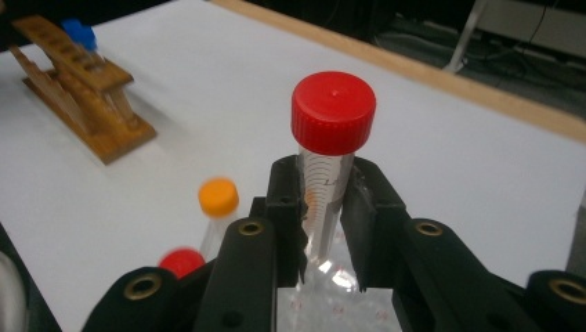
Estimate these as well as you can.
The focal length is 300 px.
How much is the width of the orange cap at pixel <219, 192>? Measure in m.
about 0.020 m

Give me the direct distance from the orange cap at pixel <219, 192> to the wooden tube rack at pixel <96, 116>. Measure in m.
about 0.310 m

